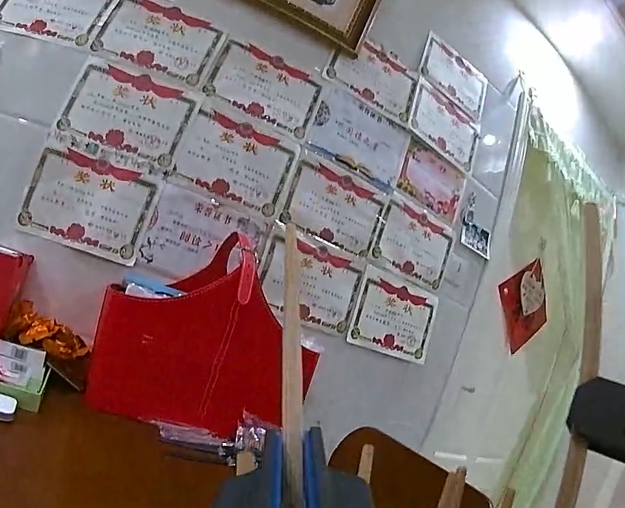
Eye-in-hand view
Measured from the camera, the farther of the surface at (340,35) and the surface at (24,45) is the surface at (340,35).
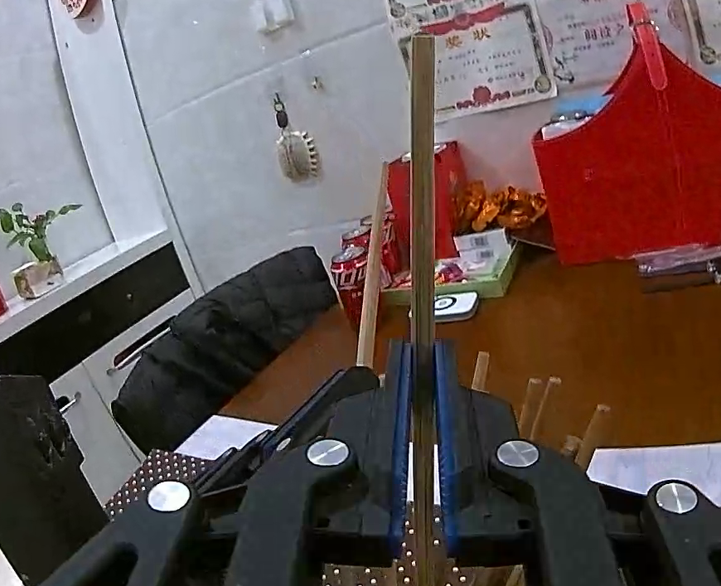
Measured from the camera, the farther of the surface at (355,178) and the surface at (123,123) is the surface at (123,123).
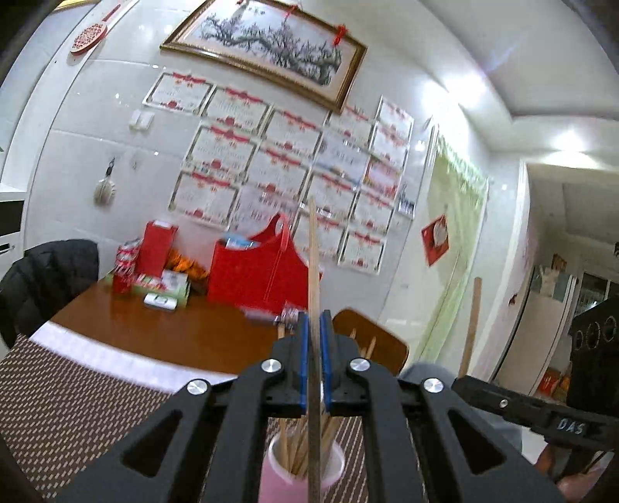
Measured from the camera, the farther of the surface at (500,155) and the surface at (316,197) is the surface at (500,155).
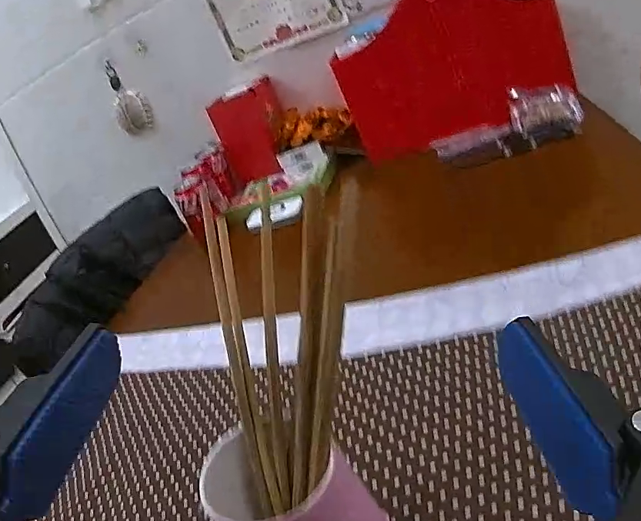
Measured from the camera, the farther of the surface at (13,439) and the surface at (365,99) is the surface at (365,99).
